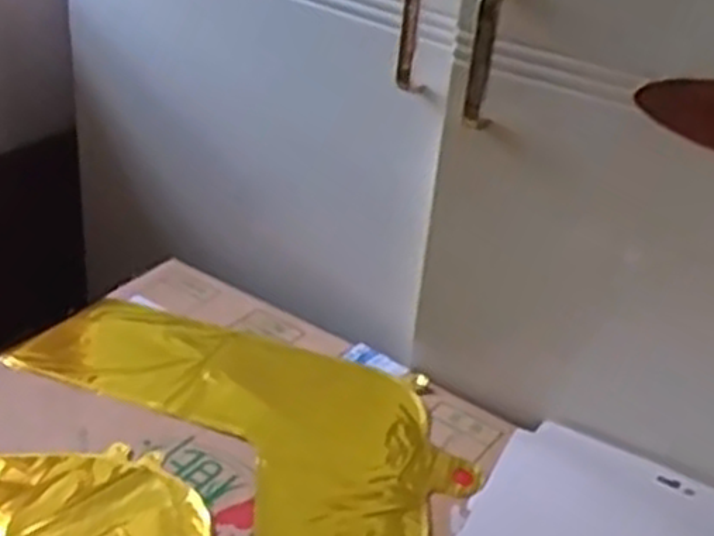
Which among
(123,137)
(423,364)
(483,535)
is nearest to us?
(483,535)

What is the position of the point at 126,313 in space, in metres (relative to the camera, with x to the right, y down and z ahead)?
(-0.209, 0.041, 0.883)

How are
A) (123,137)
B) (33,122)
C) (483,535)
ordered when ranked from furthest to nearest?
(33,122), (123,137), (483,535)

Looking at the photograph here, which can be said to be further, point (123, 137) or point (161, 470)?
point (123, 137)

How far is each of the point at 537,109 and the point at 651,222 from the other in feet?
0.379

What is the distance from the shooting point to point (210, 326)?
88.4cm

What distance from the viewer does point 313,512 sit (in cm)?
67.9

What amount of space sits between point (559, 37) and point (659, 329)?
8.99 inches

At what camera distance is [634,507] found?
72.0cm

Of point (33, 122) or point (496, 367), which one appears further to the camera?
point (33, 122)

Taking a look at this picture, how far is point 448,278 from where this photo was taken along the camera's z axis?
0.787 m

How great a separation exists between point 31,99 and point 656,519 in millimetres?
1294

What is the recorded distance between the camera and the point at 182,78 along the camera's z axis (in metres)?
1.187

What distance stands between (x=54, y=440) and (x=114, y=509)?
95mm

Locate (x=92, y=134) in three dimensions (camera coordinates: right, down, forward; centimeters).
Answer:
(-30.9, -15.5, 113.5)

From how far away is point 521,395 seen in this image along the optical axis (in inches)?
31.57

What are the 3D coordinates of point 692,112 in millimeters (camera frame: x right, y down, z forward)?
(210, -98, 639)

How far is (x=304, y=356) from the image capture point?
85.1cm

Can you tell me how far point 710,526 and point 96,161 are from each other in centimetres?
77.2

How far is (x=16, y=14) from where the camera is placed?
1398 millimetres

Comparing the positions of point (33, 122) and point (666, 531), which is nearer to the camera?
point (666, 531)

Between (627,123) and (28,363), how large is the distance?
20.05 inches

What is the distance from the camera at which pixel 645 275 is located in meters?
0.735
